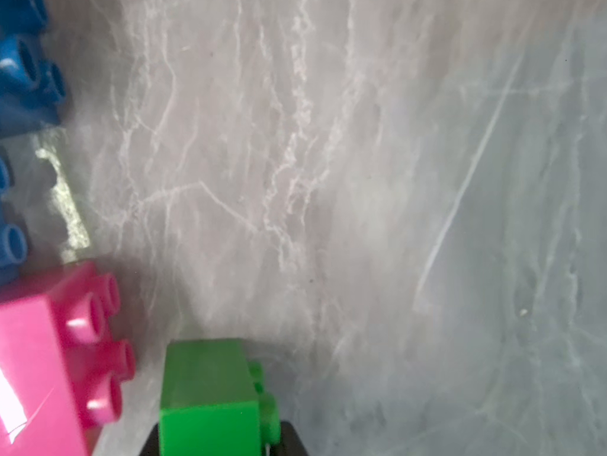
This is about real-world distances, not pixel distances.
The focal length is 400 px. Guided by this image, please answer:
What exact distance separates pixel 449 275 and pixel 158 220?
0.08m

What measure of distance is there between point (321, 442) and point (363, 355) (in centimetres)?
2.6

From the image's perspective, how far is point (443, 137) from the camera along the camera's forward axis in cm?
11.5

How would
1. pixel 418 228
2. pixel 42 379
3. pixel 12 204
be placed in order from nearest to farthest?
pixel 42 379 < pixel 12 204 < pixel 418 228

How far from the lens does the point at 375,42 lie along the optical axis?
0.11m

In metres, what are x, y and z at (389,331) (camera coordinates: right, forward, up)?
(0.022, 0.118, -0.026)

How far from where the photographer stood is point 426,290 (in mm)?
119

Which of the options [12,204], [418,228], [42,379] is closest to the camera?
[42,379]

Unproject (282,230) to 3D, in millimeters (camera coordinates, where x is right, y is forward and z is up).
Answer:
(-6, 107, -1)

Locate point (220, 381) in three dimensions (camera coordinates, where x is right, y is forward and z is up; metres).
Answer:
(-0.018, 0.085, -0.031)

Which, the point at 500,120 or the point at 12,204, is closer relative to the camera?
the point at 12,204

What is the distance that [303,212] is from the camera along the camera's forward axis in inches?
4.24

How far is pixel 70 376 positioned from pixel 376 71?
0.320ft

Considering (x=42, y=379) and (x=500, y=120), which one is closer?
(x=42, y=379)

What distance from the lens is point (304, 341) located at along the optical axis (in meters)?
0.11

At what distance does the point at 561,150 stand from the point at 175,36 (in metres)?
0.11

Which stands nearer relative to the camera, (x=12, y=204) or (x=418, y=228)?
(x=12, y=204)

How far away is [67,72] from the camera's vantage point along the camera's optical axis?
89 millimetres

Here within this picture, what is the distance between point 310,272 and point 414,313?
3.1 centimetres

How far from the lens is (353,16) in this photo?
105mm

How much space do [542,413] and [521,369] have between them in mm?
14

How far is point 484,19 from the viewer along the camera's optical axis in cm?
11.4

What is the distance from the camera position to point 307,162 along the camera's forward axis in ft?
0.35
